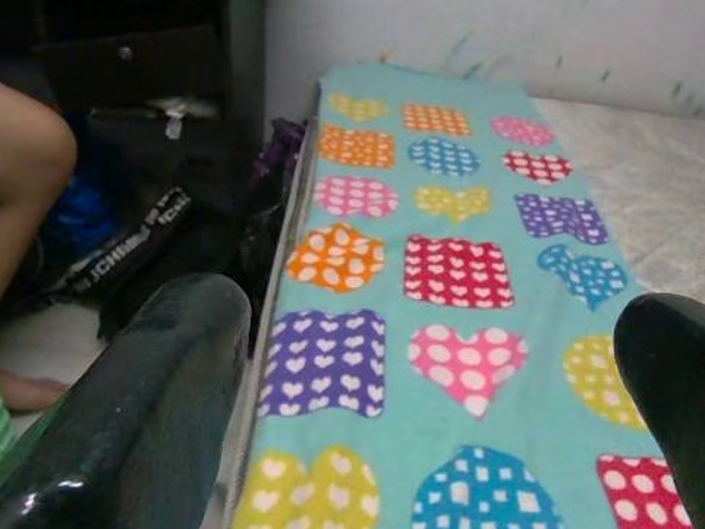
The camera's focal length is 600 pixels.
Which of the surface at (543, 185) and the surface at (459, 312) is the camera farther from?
Depth comparison of the surface at (543, 185) and the surface at (459, 312): the farther is the surface at (543, 185).
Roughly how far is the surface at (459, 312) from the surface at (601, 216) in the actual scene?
Measured in 3D, the distance from the surface at (459, 312) to the surface at (601, 216) is 15.7 inches.
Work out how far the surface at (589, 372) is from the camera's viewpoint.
Measured from the camera, the surface at (589, 372) is 24.5 inches away.
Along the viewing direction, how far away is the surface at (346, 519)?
From the lens, the surface at (346, 519) is about 18.0 inches away.
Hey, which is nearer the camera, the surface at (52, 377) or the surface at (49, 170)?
Comparing the surface at (52, 377) with the surface at (49, 170), the nearer to the camera is the surface at (49, 170).
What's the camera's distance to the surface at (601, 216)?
The camera is separated from the surface at (601, 216) by 37.0 inches.
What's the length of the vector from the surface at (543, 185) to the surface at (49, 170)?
The vector from the surface at (543, 185) to the surface at (49, 170) has a length of 29.7 inches.
